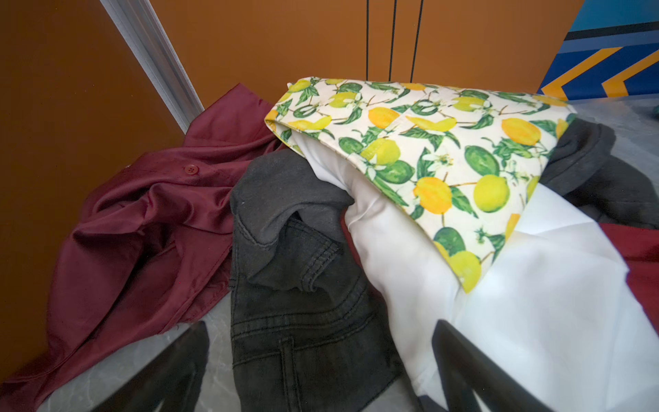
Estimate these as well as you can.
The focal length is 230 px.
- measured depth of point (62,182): 26.7 centimetres
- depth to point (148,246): 24.5 centimetres
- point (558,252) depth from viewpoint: 13.4 centimetres
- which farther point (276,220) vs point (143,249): Point (143,249)
